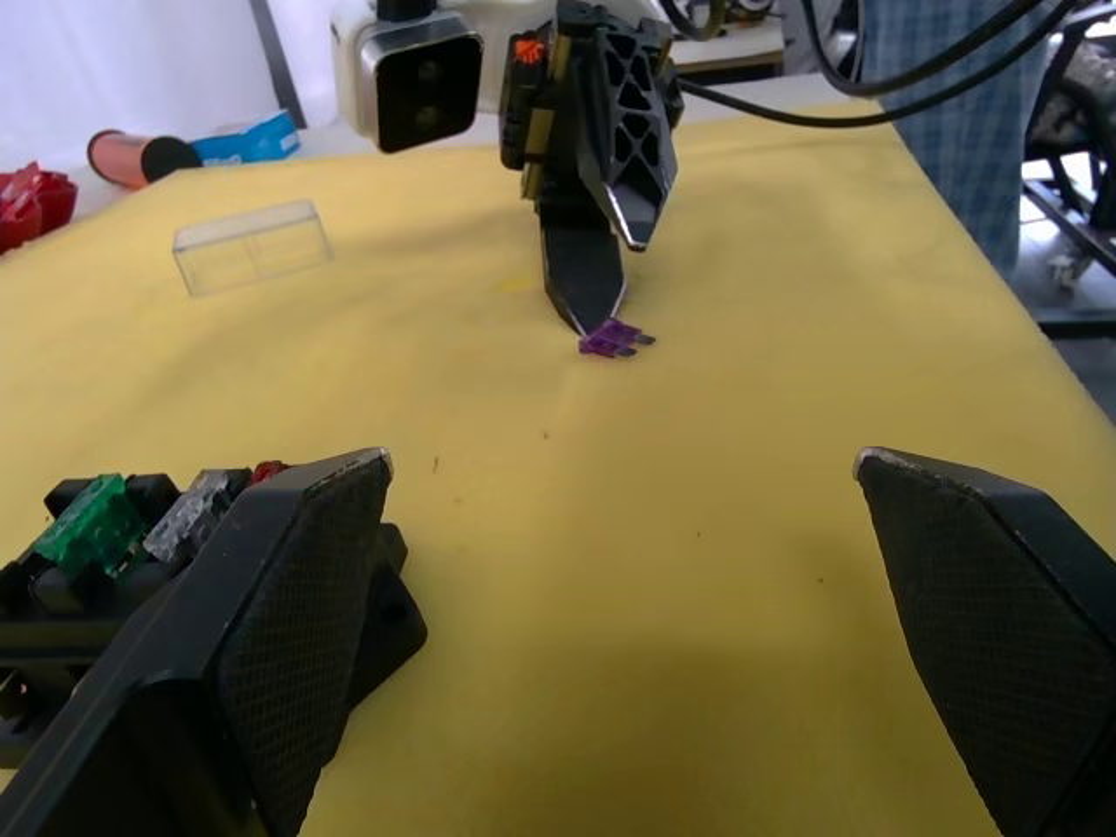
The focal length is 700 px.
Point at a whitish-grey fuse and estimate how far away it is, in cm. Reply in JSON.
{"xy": [203, 510], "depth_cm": 12.0}
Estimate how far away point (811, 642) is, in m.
0.110
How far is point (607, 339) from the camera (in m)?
0.215
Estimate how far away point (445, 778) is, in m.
0.106
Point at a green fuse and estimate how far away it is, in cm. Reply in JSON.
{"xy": [89, 517], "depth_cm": 12.1}
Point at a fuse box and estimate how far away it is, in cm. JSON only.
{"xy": [103, 576], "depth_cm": 11.9}
